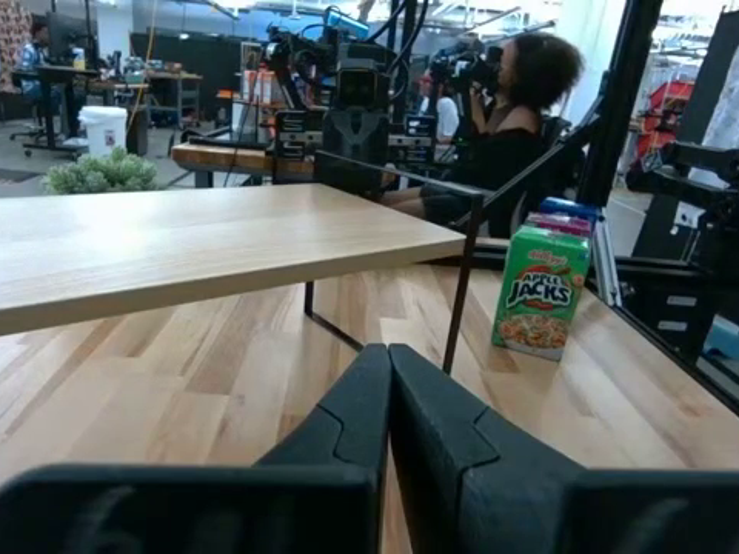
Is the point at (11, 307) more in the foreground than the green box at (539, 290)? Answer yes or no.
Yes

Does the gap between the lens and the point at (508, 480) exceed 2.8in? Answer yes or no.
No

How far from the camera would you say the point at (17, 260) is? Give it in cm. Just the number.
24.6

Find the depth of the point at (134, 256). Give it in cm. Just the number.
26.9

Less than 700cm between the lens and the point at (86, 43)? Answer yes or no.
Yes

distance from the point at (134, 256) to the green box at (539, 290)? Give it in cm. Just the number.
38.3

